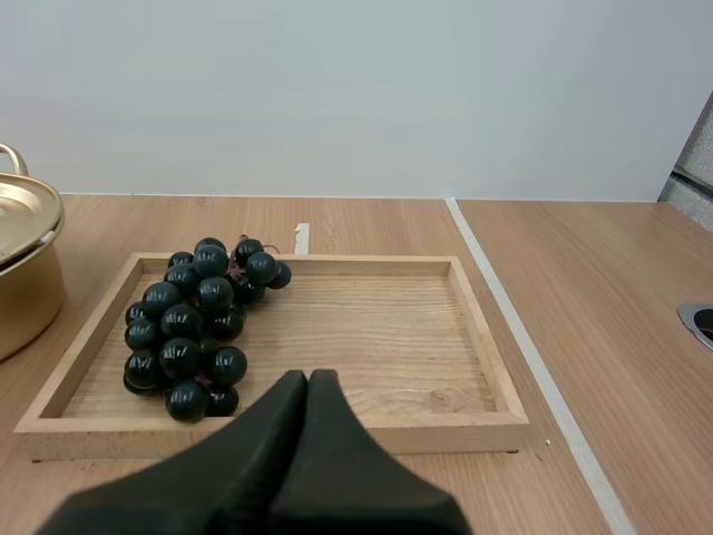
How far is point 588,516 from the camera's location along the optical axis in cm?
21.3

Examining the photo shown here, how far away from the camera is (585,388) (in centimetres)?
28.0

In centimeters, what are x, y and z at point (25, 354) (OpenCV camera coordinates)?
(-21.8, 5.4, 27.9)

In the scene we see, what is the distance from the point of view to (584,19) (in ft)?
1.30

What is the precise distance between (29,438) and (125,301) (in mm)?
114

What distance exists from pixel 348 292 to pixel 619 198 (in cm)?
38.0

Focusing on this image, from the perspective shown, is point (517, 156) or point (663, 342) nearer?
point (663, 342)

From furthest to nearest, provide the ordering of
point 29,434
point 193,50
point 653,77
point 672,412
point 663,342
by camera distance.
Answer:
1. point 653,77
2. point 193,50
3. point 663,342
4. point 672,412
5. point 29,434

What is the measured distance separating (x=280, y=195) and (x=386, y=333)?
245 mm

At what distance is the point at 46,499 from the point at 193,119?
0.34 metres

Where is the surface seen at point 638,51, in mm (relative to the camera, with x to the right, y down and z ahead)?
(273, -215, 418)

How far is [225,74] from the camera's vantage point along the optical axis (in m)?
0.40

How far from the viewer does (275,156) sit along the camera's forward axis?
0.45 metres

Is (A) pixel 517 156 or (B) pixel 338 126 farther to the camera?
(A) pixel 517 156

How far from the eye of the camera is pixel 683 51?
42.1 cm

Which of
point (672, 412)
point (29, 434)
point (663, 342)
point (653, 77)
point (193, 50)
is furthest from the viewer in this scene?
point (653, 77)

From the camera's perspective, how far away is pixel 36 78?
0.40 m

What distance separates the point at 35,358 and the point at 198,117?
262 mm

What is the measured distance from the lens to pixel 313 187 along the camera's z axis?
47.7 centimetres

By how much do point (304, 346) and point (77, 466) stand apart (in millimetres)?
138

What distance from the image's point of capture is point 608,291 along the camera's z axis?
367mm

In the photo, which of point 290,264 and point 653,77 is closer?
point 290,264

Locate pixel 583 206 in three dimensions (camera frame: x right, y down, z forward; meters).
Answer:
(0.259, -0.076, 0.497)
